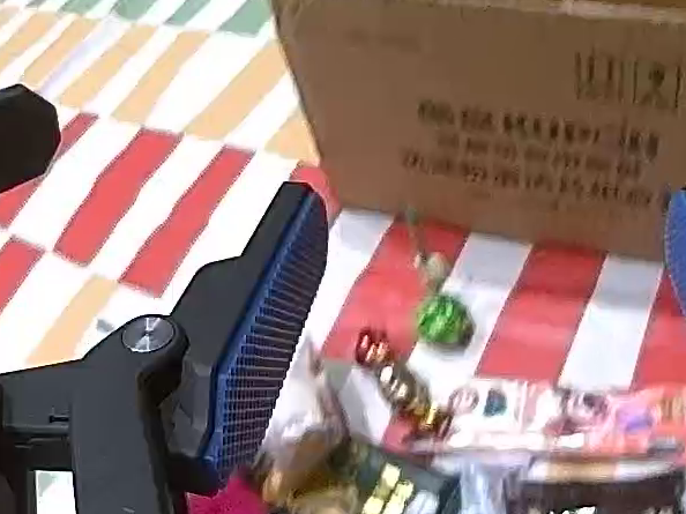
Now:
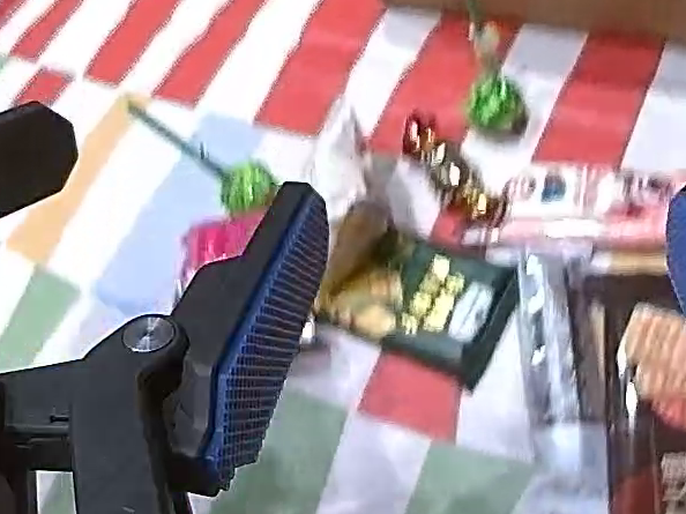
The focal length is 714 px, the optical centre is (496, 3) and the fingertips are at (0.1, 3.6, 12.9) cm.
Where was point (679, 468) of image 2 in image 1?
out of view
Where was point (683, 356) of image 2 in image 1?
out of view
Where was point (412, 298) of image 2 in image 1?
[366, 501]
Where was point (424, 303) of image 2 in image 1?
[376, 505]
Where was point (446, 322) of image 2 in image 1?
out of view
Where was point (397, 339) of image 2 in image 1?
out of view
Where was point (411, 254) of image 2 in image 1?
[364, 460]
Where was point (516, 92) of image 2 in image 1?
[462, 309]
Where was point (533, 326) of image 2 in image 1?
out of view
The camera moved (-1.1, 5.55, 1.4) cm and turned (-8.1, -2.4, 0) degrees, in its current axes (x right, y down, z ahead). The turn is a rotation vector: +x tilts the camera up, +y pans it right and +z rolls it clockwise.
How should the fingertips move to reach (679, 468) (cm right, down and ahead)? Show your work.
Same point in image 1: out of view, so can't triangulate
Estimated depth ≈ 17.6 cm
Right of the camera ≈ 5.5 cm
Down from the camera ≈ 13.9 cm
Offset = (right, down, depth) - fingertips = (5.5, 13.9, 17.6) - (0.1, 3.6, 12.9) = (5.4, 10.3, 4.7) cm
If I closed now, would that point be between the fingertips? no
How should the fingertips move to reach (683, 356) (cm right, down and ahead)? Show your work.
Same point in image 1: out of view, so can't triangulate
Estimated depth ≈ 20.4 cm
Right of the camera ≈ 6.0 cm
Down from the camera ≈ 11.3 cm
Offset = (right, down, depth) - fingertips = (6.0, 11.3, 20.4) - (0.1, 3.6, 12.9) = (5.9, 7.7, 7.5) cm
If I closed now, would that point be between the fingertips? no
